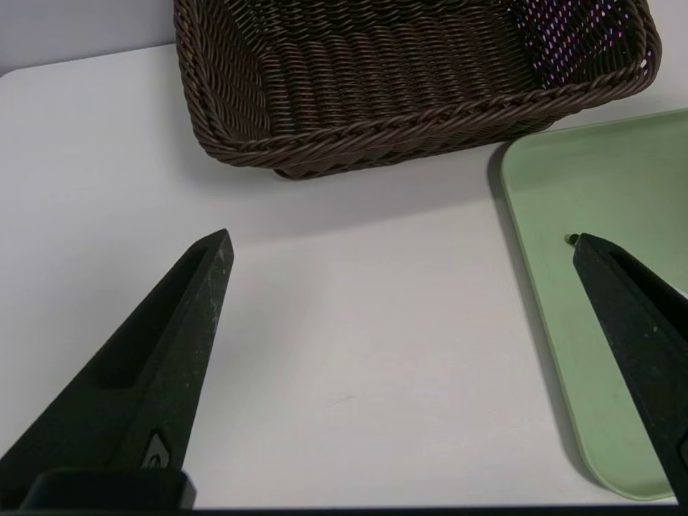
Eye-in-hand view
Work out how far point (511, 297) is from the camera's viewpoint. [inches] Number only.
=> 13.1
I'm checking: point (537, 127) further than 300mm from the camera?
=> yes
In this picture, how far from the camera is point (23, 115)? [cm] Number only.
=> 42.5
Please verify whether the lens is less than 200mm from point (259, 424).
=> no
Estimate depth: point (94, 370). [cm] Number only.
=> 7.8
